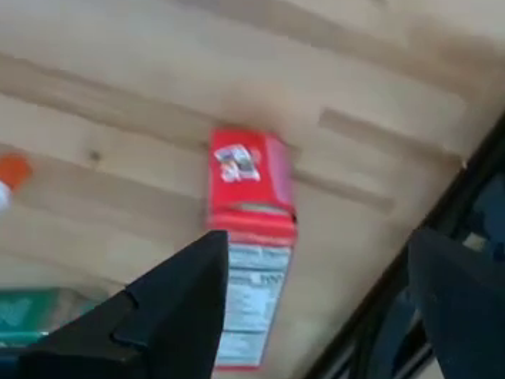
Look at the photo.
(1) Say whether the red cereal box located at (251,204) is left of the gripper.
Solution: yes
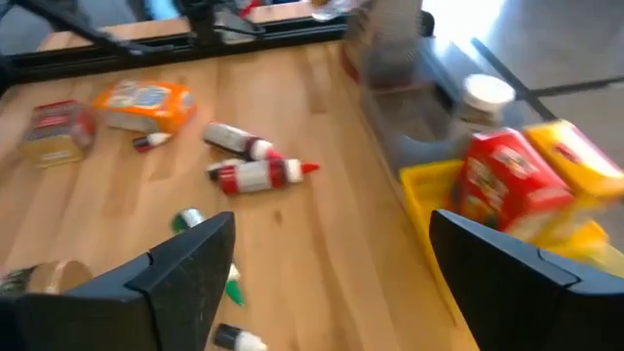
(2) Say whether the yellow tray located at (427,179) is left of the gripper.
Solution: no
